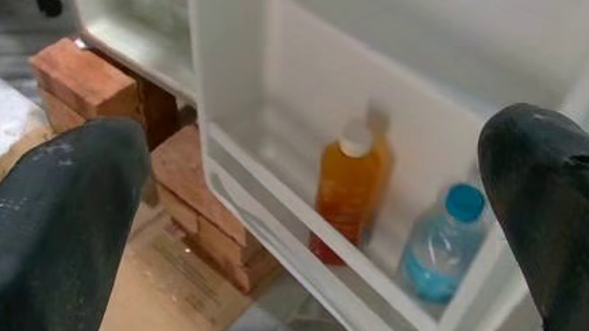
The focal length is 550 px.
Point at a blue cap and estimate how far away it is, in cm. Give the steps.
Position in the image: (464, 204)
Opposite edges: (447, 194), (481, 211)
Apparent size = √((481 − 447)² + (211 − 194)²) = 38 px
Actual size ≈ 2.8 cm
Distance = focal length × actual size ÷ apparent size = 550 × 2.8 ÷ 38 = 40.5 cm
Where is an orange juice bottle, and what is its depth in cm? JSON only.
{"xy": [350, 177], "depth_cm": 51.2}
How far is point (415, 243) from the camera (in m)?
0.47
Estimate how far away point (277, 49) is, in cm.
58.7
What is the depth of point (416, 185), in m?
0.52
